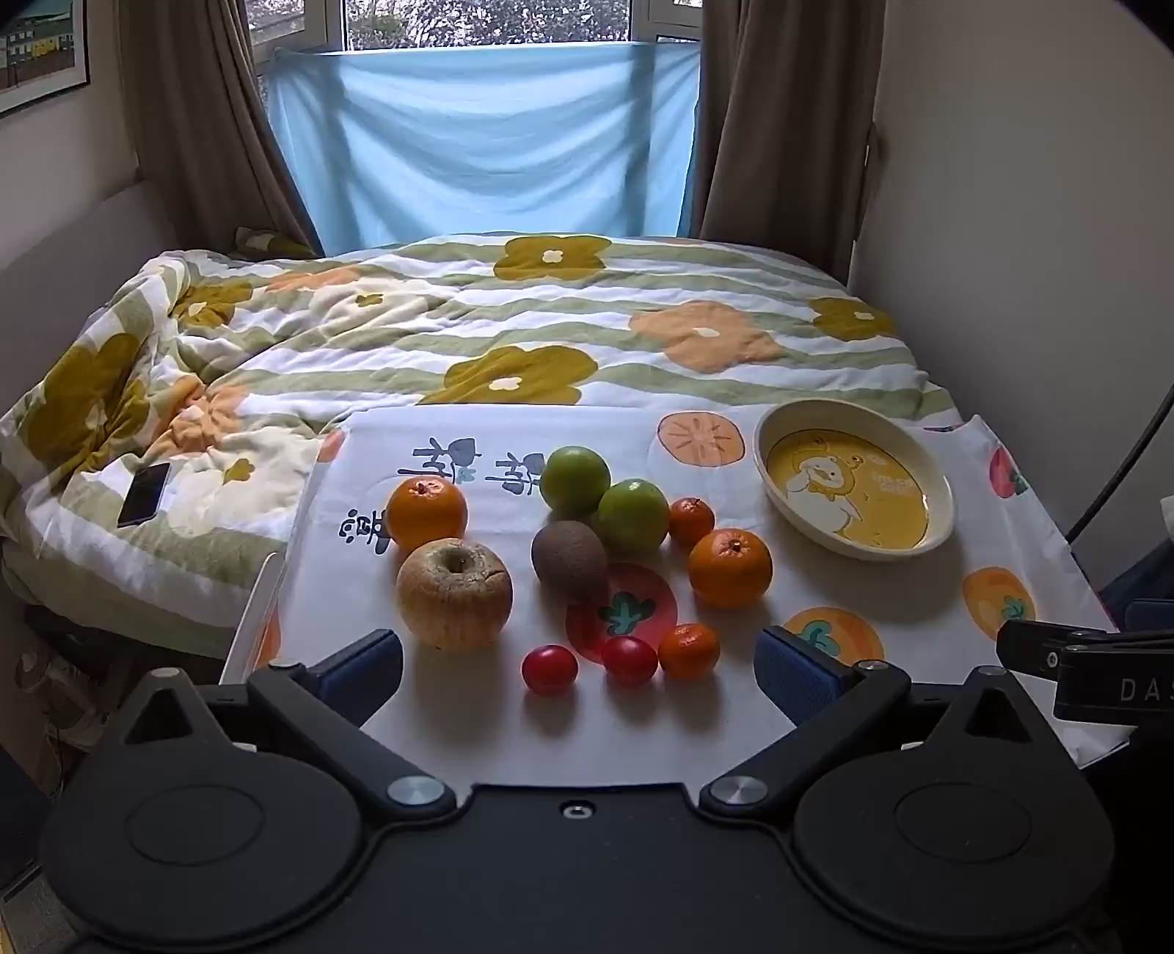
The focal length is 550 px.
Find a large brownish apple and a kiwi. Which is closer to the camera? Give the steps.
Large brownish apple: pixel (454, 588), depth ≈ 30.7 cm
Kiwi: pixel (569, 558), depth ≈ 36.2 cm
Compare the depths: 30.7 < 36.2
Closer: large brownish apple
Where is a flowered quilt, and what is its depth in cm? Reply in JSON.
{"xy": [218, 365], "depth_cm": 91.9}
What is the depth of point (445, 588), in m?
0.306
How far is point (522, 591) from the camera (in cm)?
38.0
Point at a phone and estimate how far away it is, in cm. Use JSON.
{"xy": [140, 505], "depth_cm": 65.8}
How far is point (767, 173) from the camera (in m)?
1.285
